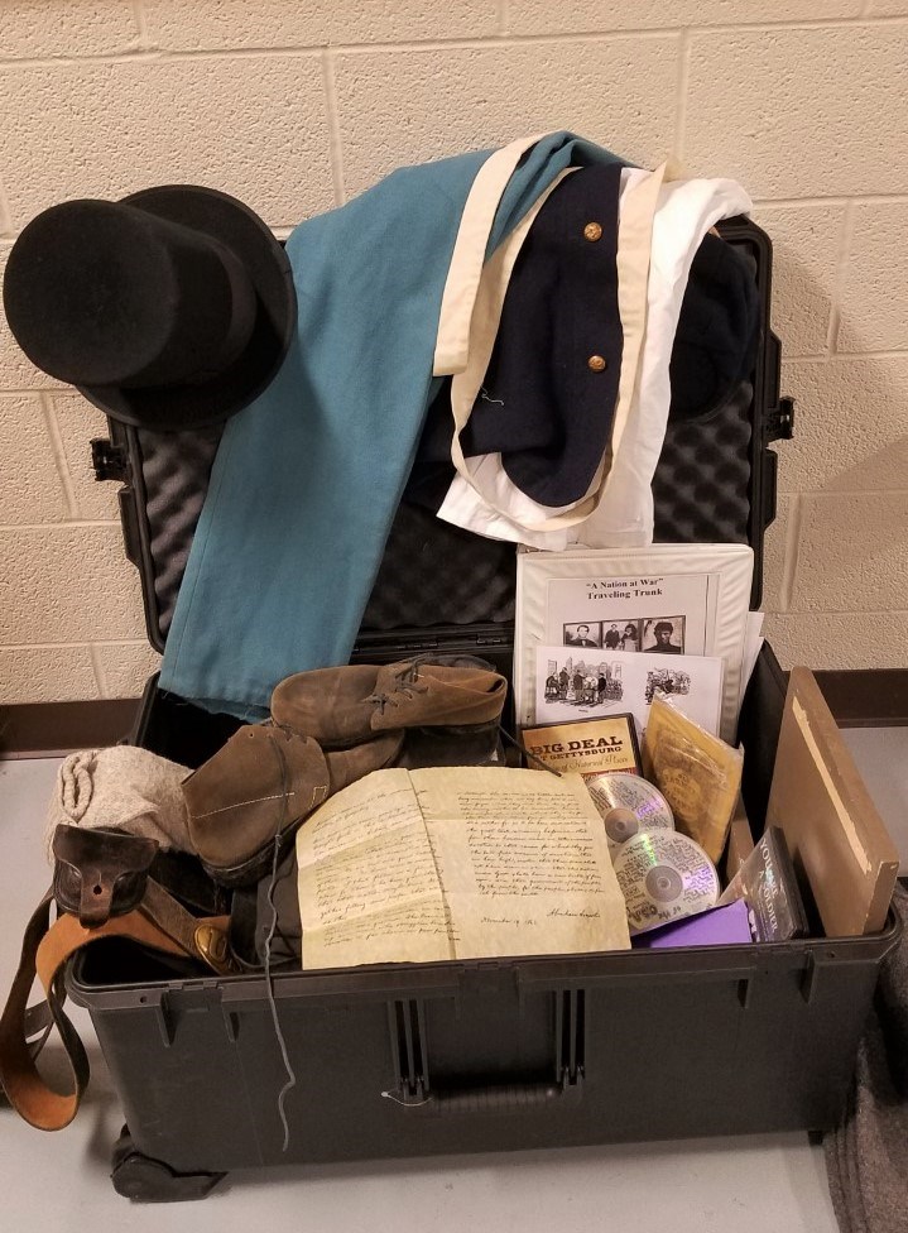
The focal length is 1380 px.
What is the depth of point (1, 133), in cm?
162.3
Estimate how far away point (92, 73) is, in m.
1.59
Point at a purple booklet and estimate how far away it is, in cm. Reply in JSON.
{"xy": [701, 929], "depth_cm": 146.6}
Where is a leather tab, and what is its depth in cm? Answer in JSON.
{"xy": [100, 872], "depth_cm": 131.2}
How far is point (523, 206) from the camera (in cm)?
149.7
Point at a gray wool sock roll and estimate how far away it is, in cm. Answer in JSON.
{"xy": [121, 795], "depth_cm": 147.9}
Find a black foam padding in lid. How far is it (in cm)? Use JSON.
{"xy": [452, 552], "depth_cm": 171.3}
